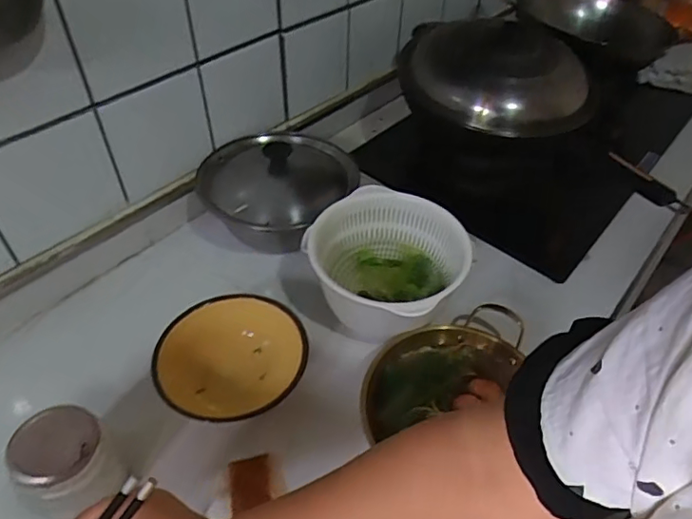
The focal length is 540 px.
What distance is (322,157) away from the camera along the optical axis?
942 mm

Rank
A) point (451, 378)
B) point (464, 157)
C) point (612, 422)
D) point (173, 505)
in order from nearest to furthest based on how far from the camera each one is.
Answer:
point (612, 422)
point (173, 505)
point (451, 378)
point (464, 157)

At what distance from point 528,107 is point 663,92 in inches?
64.24

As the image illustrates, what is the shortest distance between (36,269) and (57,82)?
0.818 ft

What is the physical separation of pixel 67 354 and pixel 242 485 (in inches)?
14.00

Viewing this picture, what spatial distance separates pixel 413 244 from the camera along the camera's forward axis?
813 millimetres

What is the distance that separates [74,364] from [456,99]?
82.9 cm

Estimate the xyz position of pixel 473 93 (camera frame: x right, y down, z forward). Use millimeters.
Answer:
(268, -347, 1106)

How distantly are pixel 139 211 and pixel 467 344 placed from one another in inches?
20.07

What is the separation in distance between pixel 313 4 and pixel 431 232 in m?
0.57

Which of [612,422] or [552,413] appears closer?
[612,422]

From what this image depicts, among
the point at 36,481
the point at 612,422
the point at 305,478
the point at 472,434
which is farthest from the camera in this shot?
the point at 305,478

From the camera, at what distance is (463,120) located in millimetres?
1014

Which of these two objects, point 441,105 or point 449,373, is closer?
point 449,373

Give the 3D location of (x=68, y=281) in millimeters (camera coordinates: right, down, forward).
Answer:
(-379, 31, 770)

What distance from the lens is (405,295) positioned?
2.401 ft

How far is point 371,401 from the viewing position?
61.7cm

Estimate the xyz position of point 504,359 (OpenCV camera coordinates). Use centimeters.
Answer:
(20.4, 12.9, 67.6)

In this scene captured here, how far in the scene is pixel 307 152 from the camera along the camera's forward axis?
38.06 inches

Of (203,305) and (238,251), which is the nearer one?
(203,305)

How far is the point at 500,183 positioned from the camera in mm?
1129

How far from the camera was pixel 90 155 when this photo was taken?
0.71m

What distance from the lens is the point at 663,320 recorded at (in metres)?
0.25
